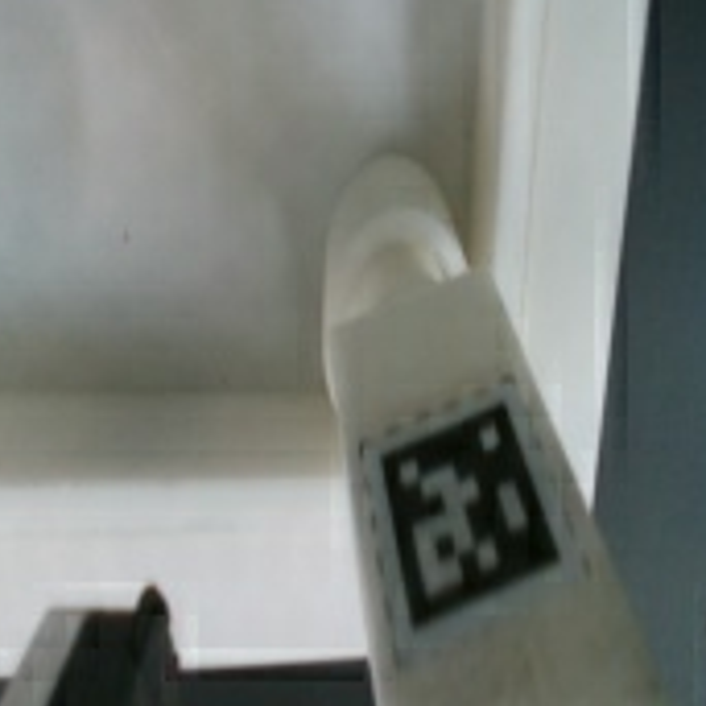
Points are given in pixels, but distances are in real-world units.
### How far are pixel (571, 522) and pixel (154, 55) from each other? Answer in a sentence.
In the real scene, pixel (571, 522) and pixel (154, 55) are separated by 11 cm, point to point.

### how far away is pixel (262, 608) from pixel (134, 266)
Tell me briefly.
The distance of pixel (134, 266) from pixel (262, 608) is about 5 cm.

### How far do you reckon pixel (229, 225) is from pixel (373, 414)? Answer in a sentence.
The real-world distance between pixel (229, 225) and pixel (373, 414) is approximately 6 cm.

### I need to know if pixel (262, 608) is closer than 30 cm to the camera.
Yes

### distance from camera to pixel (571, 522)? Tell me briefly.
Pixel (571, 522) sits 9 cm from the camera.

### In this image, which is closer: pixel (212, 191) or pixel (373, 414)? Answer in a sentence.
Of pixel (212, 191) and pixel (373, 414), the lower depth value goes to pixel (373, 414).

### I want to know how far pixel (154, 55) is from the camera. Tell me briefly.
The depth of pixel (154, 55) is 15 cm.

